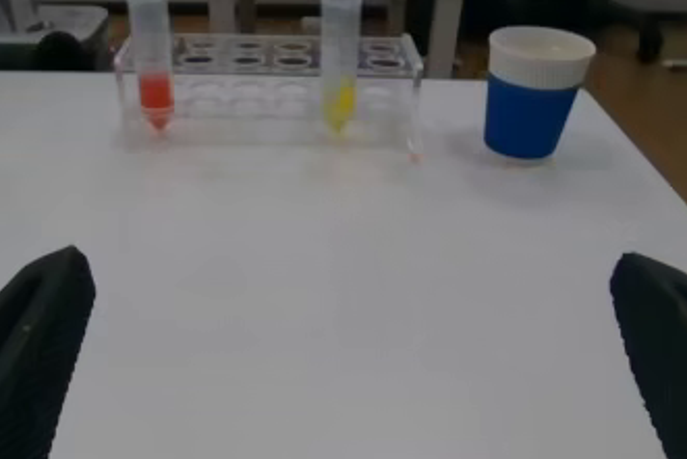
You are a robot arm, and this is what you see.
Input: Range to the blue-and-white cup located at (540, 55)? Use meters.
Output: It's about 0.526 meters away.
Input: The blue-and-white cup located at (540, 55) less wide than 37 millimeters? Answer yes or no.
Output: no
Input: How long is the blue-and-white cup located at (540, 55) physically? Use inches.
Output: Probably 4.1 inches.
